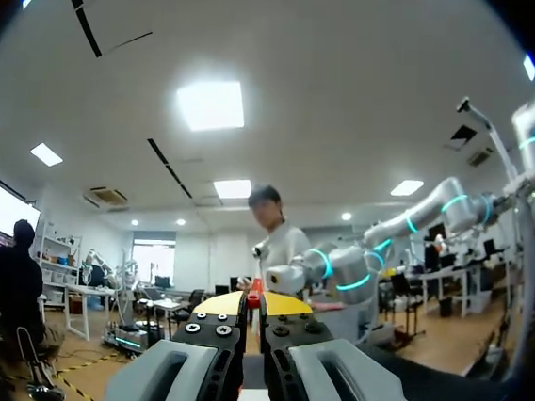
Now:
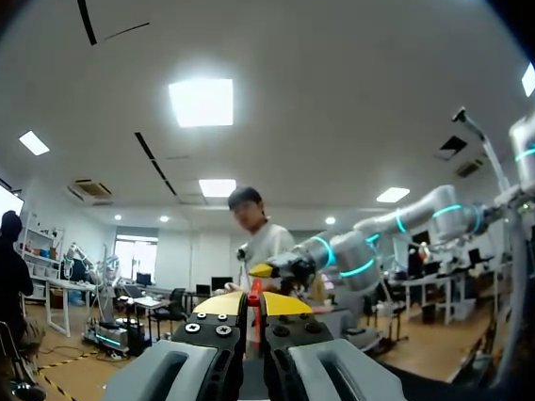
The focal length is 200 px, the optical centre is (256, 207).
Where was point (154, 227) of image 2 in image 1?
[171, 230]
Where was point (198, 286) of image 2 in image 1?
[217, 287]
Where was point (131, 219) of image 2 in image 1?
[148, 224]
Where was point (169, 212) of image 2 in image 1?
[185, 215]
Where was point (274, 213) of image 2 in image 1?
[290, 212]
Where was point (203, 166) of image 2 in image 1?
[217, 168]
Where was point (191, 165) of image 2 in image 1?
[205, 167]
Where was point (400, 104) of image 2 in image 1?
[407, 96]
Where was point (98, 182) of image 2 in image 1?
[113, 189]
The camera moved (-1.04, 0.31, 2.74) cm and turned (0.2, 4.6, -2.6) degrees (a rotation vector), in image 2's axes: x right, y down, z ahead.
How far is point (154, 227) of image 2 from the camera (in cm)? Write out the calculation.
Same point in image 1: (171, 230)
Lens distortion: too large to triangulate
Depth ≈ 500.9 cm
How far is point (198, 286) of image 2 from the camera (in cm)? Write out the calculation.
Same point in image 1: (217, 287)
Lens distortion: too large to triangulate
Depth ≈ 425.5 cm
